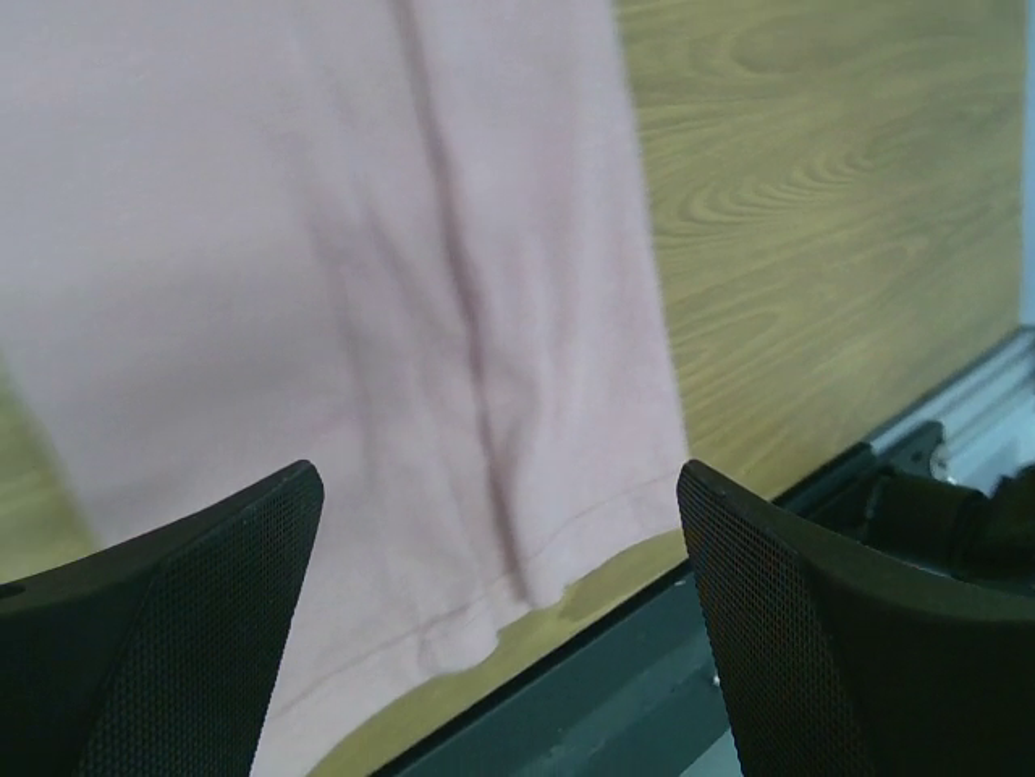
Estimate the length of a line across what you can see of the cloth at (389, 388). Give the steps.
Real size ≈ 27.2 cm
Opposite edges: (18, 388), (675, 388)
Size in the image = 675 − 18 = 657 px
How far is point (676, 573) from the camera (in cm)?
35.8
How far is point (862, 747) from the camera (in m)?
0.07
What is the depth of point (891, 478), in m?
0.45
